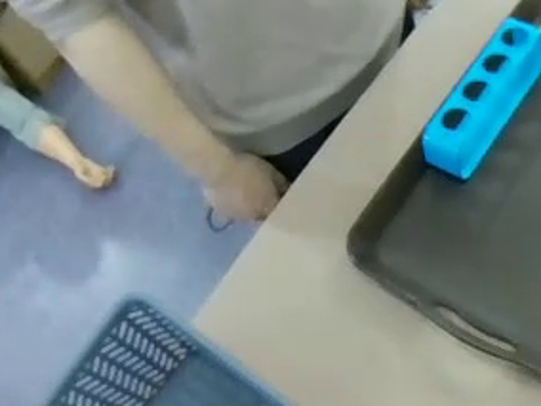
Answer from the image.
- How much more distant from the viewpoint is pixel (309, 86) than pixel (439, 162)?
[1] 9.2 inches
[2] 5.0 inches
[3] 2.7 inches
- [2]
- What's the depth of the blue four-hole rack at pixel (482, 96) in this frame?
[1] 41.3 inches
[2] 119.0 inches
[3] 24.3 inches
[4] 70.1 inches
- [3]
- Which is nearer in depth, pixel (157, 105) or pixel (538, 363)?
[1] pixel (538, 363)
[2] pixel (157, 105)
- [1]
